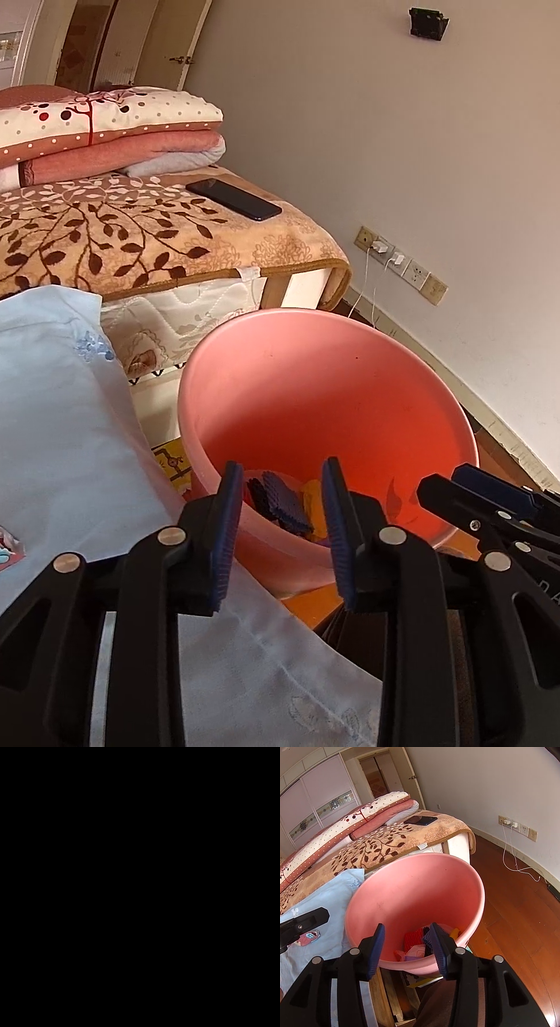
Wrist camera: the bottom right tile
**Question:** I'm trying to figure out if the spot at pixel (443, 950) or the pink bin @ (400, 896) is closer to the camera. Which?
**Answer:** the spot at pixel (443, 950)

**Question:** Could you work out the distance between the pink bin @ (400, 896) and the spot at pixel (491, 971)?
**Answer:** 27.4cm

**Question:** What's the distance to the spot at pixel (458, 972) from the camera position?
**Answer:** 6.4cm

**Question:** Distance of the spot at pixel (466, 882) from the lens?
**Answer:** 21.9cm

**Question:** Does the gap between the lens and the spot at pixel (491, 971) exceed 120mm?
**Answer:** no

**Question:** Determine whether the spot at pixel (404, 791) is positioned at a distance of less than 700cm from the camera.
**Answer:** yes

